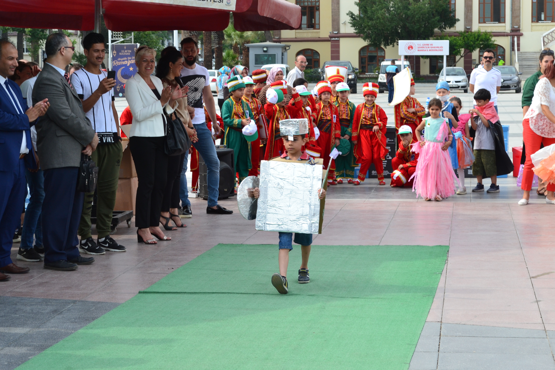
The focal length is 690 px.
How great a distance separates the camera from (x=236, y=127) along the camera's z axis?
10398mm

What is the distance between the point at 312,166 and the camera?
17.3ft

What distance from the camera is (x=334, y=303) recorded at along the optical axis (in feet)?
16.4

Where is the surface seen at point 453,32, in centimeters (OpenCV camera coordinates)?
(1469, -1274, 5747)

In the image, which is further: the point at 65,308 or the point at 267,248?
the point at 267,248

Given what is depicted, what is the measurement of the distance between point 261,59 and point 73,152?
39.9 meters

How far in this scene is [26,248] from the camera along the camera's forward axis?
6.51 metres

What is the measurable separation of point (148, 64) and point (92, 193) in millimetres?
1455

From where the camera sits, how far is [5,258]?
593 centimetres

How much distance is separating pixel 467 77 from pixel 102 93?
44163mm

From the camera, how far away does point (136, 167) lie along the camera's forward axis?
23.2 feet

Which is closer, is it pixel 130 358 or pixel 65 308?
pixel 130 358

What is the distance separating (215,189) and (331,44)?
53.5m

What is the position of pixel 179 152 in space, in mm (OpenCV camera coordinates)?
(-1016, -342, 7148)

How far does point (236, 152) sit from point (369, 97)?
2568 mm

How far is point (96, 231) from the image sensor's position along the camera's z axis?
798 cm

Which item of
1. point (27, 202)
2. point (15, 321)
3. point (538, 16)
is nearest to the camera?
point (15, 321)

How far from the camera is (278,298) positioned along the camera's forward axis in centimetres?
517

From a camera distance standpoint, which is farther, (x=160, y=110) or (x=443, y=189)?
(x=443, y=189)

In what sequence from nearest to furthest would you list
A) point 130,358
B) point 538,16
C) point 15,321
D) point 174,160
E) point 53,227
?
1. point 130,358
2. point 15,321
3. point 53,227
4. point 174,160
5. point 538,16

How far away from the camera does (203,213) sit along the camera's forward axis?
9.11 meters

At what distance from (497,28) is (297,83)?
50149 millimetres

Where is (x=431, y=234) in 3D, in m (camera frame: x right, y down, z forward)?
(1.70, 0.54, 7.55)
